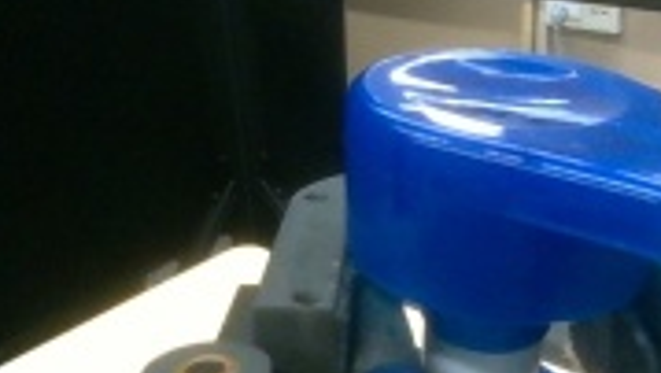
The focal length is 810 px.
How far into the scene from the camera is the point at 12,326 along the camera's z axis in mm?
1501

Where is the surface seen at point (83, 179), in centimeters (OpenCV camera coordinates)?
(-44.8, -1.4, 151.5)

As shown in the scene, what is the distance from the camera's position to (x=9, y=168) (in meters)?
1.414

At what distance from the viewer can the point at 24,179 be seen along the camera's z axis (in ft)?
4.713

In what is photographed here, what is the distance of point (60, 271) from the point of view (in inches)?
60.49

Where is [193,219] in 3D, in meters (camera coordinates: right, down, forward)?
(-0.281, 0.069, 1.715)

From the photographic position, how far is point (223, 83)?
159.2 cm

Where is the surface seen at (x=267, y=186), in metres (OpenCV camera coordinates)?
(-0.126, 0.000, 1.690)

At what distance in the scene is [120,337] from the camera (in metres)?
0.672

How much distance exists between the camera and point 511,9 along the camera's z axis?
1.674 metres

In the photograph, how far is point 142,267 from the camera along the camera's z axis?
1.661m

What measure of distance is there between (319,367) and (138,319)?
650mm

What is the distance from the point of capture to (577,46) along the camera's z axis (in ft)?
5.226
